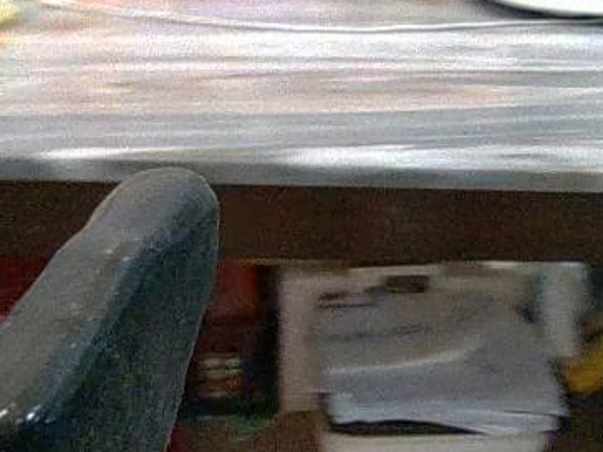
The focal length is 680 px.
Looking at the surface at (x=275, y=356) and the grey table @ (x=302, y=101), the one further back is the surface at (x=275, y=356).
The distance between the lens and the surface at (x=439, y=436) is eighty-three centimetres.
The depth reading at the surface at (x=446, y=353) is eighty-seven centimetres.
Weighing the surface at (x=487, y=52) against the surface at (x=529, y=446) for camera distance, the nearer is the surface at (x=487, y=52).
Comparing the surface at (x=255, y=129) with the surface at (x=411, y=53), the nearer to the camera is the surface at (x=255, y=129).
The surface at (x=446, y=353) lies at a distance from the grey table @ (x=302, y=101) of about fifty-one centimetres.
